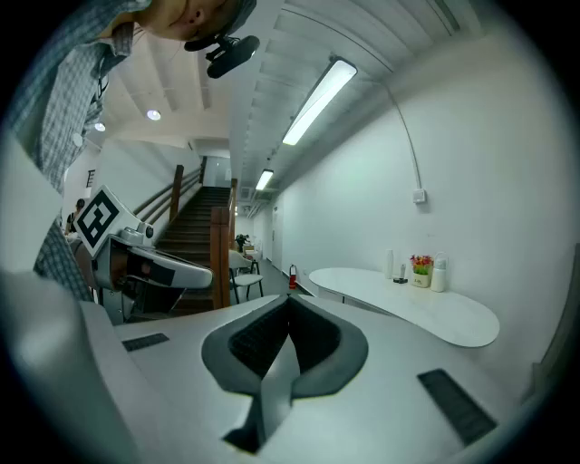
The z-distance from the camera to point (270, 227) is 486.6 centimeters.
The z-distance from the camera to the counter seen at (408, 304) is 46.8 centimeters.
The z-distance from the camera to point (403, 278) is 73.1 centimeters.
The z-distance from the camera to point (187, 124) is 320.0 centimeters.
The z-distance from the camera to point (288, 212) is 309.9 centimeters.
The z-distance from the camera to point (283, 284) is 279.8 centimeters.
